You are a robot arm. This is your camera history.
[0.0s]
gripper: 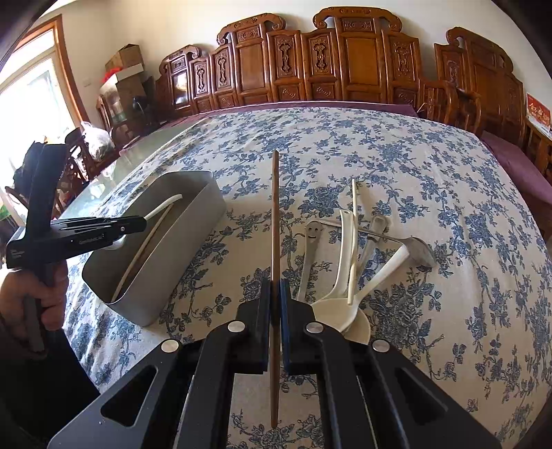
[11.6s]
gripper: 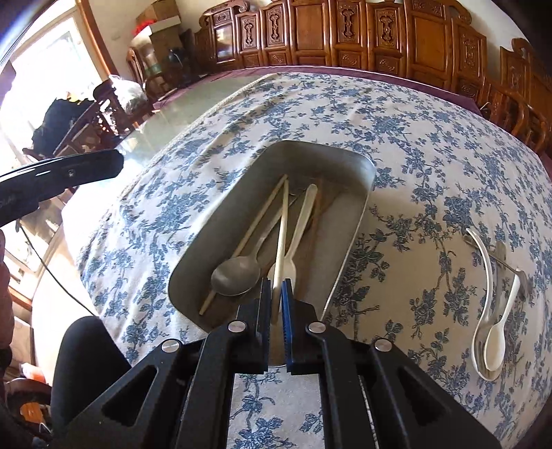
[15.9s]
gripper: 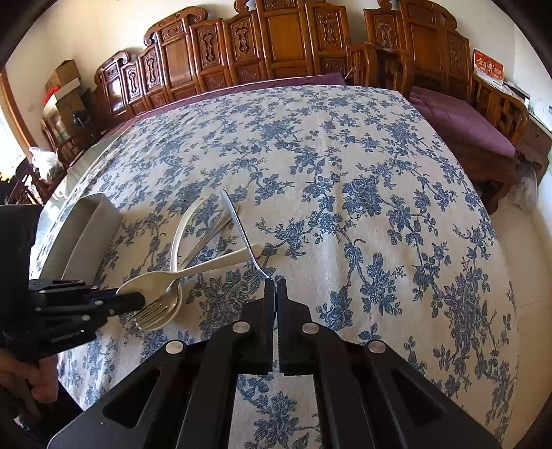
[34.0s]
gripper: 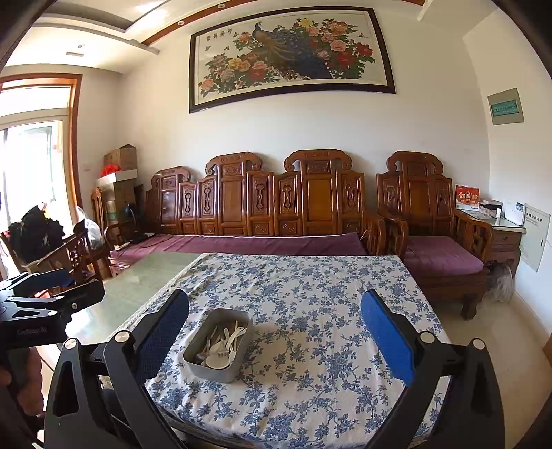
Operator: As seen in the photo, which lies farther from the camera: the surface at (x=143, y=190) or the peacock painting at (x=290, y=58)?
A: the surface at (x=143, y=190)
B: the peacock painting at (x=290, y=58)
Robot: A
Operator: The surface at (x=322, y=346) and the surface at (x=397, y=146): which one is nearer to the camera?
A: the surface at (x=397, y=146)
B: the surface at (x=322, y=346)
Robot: B
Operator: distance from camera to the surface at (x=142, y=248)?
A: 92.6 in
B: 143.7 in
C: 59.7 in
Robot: C
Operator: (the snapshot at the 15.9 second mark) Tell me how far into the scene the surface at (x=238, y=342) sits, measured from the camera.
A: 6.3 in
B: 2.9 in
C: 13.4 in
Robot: B
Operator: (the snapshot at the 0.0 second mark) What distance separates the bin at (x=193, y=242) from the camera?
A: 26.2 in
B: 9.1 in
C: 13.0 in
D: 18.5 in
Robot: B
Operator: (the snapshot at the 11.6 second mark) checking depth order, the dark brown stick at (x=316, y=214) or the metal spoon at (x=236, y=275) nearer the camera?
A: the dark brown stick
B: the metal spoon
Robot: B
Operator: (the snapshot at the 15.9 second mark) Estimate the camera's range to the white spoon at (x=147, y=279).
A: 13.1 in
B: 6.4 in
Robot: B
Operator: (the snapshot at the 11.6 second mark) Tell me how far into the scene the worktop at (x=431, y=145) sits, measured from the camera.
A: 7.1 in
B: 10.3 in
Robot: B
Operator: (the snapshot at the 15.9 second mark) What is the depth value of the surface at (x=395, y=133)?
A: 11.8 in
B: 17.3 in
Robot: A
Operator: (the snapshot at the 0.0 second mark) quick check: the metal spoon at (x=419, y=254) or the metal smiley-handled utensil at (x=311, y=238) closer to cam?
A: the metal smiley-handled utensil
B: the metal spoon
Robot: B
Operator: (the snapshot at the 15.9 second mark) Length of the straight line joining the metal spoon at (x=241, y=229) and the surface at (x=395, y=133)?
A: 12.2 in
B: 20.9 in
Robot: A
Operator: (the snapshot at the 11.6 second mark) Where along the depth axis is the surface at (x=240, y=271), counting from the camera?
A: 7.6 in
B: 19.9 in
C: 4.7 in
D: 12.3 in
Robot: A
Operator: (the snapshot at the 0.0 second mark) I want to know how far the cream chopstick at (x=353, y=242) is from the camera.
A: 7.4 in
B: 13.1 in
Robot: A
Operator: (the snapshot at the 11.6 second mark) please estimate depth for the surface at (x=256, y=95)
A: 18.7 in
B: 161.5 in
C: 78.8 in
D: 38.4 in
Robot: A
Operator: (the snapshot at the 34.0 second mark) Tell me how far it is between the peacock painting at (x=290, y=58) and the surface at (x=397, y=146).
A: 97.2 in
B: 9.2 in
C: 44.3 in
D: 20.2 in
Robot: C
